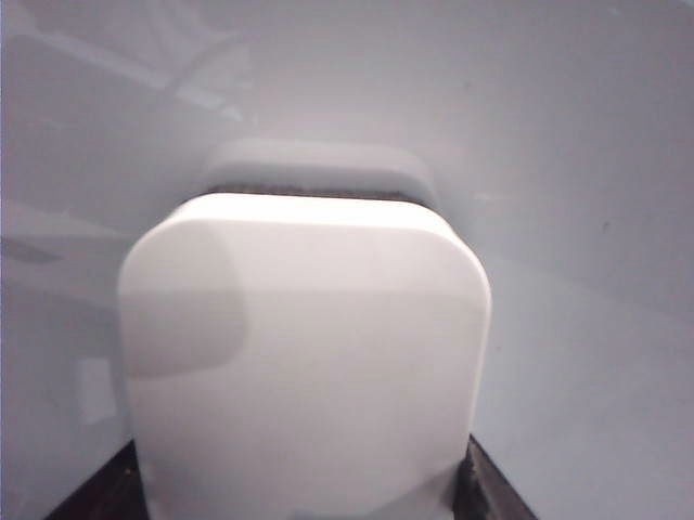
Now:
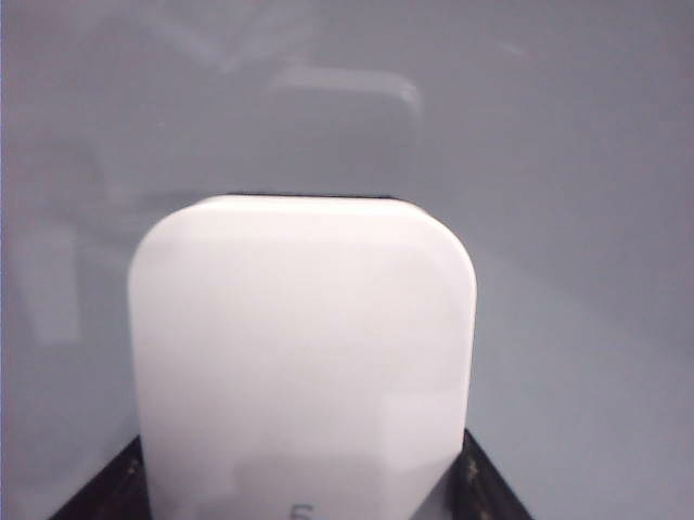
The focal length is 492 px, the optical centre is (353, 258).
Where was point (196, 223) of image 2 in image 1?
moved
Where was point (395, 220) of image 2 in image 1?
moved
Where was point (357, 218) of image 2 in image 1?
moved
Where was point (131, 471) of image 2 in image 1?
on the gripper
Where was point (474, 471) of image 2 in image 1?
on the gripper
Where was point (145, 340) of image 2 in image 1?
moved
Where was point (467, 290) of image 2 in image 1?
moved
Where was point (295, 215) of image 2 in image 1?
moved
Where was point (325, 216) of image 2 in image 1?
moved
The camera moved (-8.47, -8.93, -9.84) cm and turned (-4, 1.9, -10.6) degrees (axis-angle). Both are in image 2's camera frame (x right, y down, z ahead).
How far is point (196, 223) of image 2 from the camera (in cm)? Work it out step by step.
Match in image 1: it moved, so can't triangulate
Estimated depth ≈ 8.4 cm
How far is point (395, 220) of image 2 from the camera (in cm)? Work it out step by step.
Match in image 1: it moved, so can't triangulate
Estimated depth ≈ 8.7 cm
